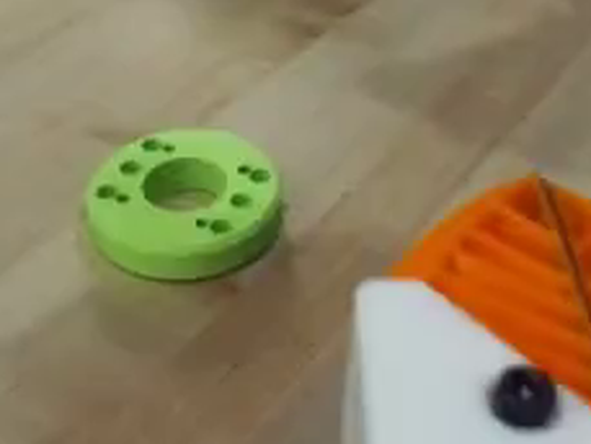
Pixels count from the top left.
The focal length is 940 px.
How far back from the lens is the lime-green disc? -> About 44.6 cm.
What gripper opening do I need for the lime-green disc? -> About 8.5 cm.
